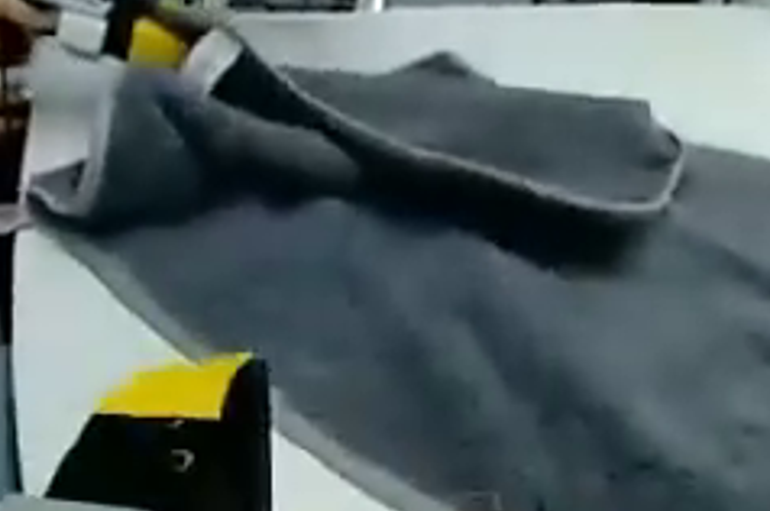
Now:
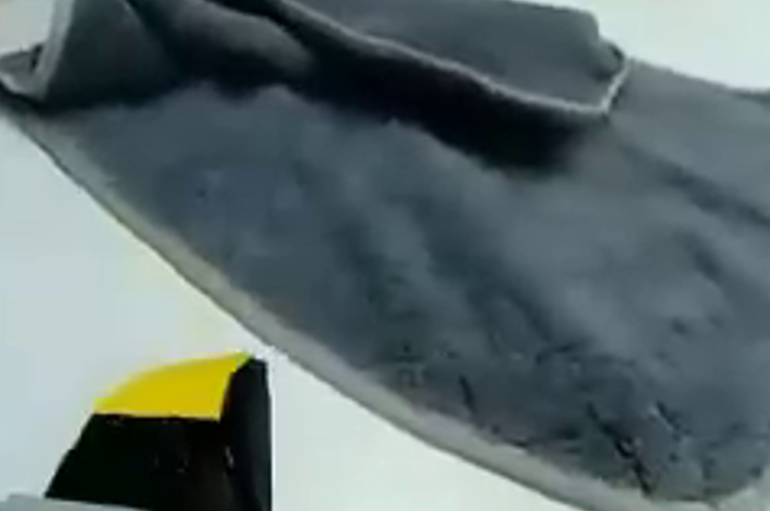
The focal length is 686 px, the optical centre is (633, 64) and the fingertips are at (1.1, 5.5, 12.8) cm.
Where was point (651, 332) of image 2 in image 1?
[724, 438]
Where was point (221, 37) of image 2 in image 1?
[264, 152]
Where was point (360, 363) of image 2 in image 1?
[429, 490]
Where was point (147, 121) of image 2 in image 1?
[193, 239]
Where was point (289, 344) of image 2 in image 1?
[354, 472]
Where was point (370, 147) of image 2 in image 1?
[424, 259]
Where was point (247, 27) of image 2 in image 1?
[290, 140]
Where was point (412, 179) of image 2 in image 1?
[469, 292]
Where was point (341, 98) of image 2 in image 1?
[390, 209]
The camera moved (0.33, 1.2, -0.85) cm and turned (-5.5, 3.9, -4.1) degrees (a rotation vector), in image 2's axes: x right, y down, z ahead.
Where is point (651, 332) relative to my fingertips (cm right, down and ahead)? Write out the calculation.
Match in image 1: (724, 438)
Lens distortion: too large to triangulate
Estimated depth ≈ 20.6 cm
Right of the camera ≈ 0.6 cm
Down from the camera ≈ 8.5 cm
Offset = (right, down, depth) − fingertips = (0.6, 8.5, 20.6) − (1.1, 5.5, 12.8) = (-0.5, 3.0, 7.8) cm
Between the fingers? no
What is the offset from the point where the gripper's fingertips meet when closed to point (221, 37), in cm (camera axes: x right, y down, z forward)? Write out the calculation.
Match in image 1: (264, 152)
Lens distortion: too large to triangulate
Estimated depth ≈ 27.5 cm
Right of the camera ≈ -19.0 cm
Down from the camera ≈ -1.3 cm
Offset = (right, down, depth) − fingertips = (-19.0, -1.3, 27.5) − (1.1, 5.5, 12.8) = (-20.1, -6.8, 14.7) cm
Between the fingers? no
